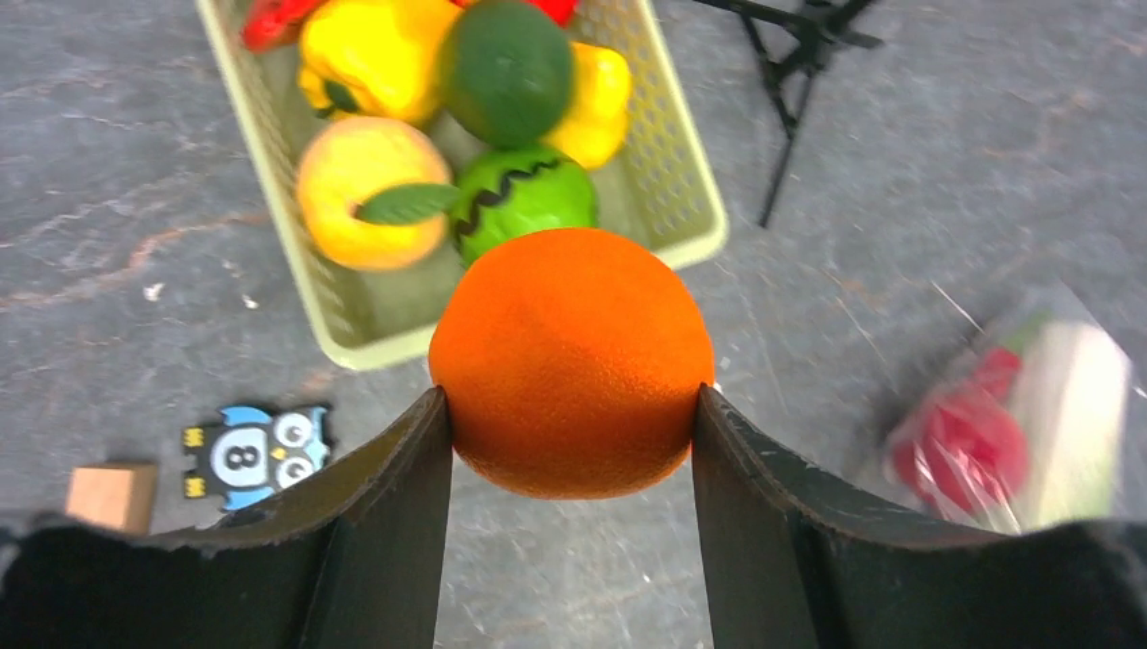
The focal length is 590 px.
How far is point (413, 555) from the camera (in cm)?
9.7
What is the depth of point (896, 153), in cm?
44.7
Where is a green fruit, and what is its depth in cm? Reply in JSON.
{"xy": [507, 50], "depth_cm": 25.4}
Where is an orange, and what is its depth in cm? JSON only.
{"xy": [571, 348], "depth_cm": 12.5}
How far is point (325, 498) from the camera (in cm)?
8.0
